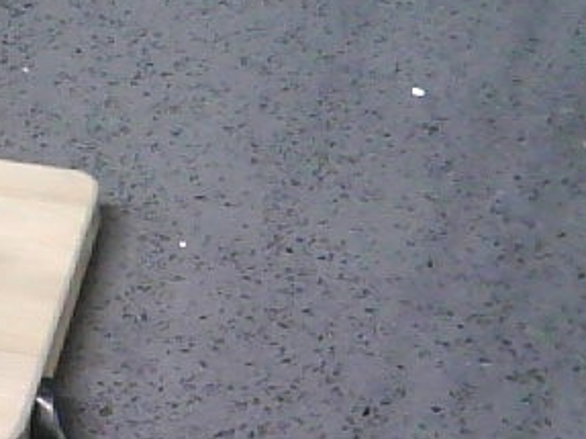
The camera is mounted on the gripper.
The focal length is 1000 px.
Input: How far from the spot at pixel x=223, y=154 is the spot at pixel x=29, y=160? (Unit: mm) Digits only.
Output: 69
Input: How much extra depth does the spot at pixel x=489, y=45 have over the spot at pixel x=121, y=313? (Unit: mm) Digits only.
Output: 131
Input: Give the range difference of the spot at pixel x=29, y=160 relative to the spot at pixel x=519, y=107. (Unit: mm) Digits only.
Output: -55
